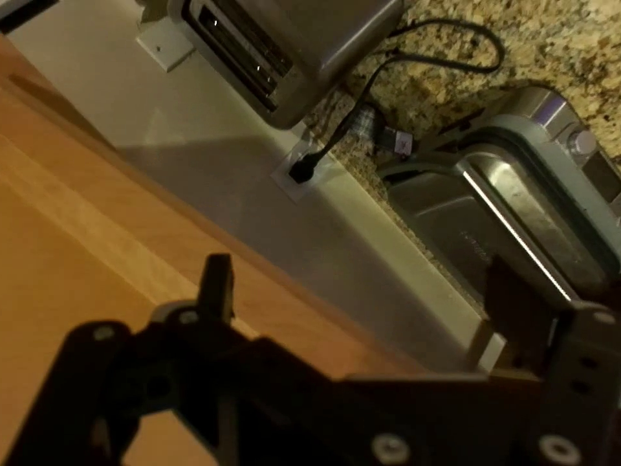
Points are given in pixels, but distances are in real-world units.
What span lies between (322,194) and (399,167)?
15.5 centimetres

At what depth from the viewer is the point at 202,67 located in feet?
2.537

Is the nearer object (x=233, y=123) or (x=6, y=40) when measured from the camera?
(x=6, y=40)

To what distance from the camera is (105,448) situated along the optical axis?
8.1 cm

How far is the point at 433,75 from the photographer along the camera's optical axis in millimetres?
741

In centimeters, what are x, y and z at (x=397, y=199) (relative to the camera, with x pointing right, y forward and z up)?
(13.8, 77.6, 5.5)

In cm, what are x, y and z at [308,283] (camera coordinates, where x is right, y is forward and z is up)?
(-0.5, 79.4, -8.5)

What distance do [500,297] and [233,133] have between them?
0.676 meters

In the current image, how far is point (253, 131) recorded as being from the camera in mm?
798

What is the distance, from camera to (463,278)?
2.630ft

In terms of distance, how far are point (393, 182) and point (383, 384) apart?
0.698m

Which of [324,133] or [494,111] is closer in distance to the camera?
[494,111]

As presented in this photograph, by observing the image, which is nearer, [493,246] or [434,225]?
[493,246]

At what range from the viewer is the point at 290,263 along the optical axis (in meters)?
0.787

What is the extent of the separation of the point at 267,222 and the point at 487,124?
355 mm

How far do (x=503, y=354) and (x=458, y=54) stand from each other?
0.515m

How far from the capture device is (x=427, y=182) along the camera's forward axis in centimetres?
70.0

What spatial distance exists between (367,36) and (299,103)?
4.89 inches

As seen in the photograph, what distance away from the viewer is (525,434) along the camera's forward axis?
7.5 centimetres

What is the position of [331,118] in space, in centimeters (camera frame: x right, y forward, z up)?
(3.6, 83.8, 20.1)

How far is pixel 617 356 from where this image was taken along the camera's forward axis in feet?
0.325

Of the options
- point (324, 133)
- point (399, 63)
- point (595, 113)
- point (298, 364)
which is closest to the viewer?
point (298, 364)

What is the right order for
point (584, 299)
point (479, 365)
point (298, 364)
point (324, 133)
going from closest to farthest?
point (298, 364), point (584, 299), point (324, 133), point (479, 365)
